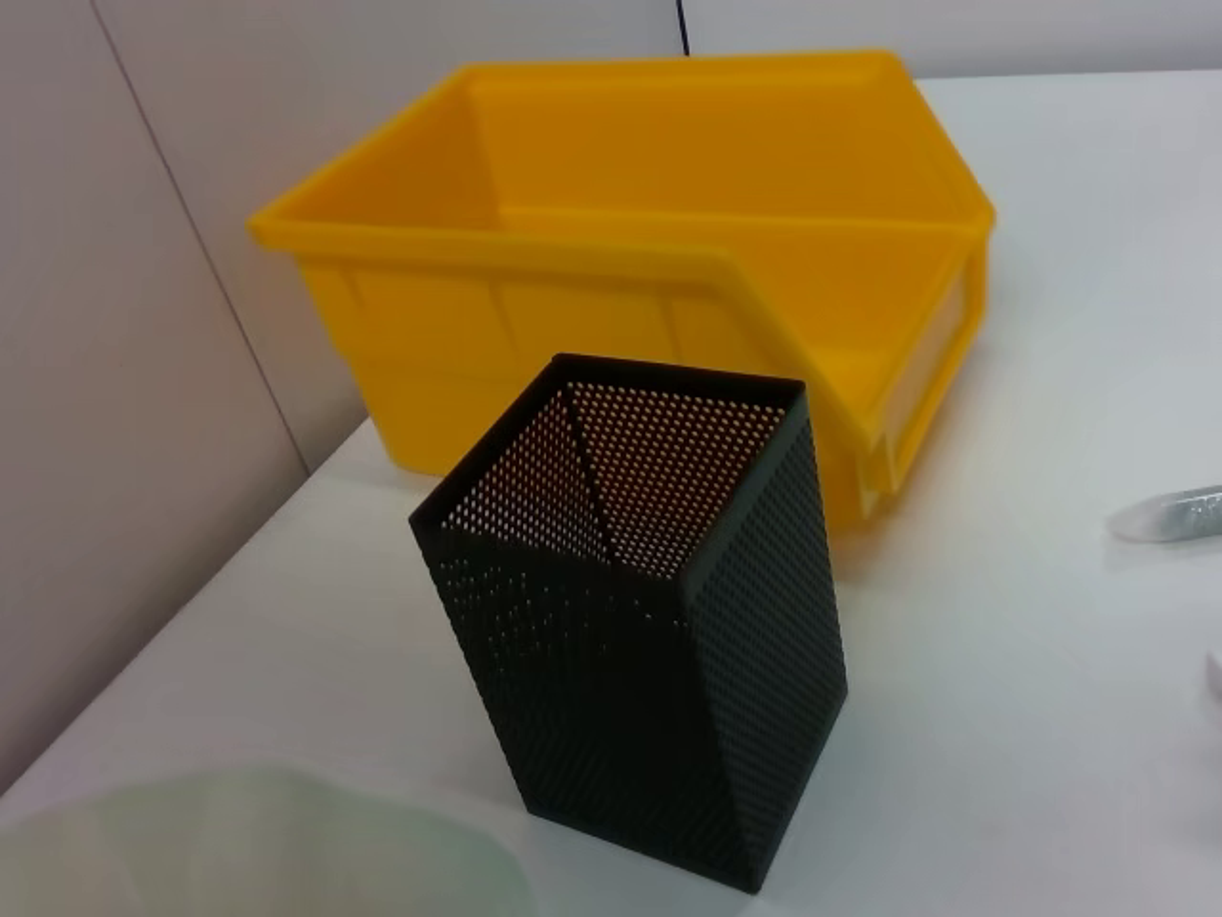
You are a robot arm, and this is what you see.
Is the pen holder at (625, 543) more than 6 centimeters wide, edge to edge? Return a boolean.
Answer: true
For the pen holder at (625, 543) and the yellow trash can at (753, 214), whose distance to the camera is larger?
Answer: the yellow trash can
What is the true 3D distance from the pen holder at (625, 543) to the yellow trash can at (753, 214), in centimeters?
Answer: 17.1 centimeters
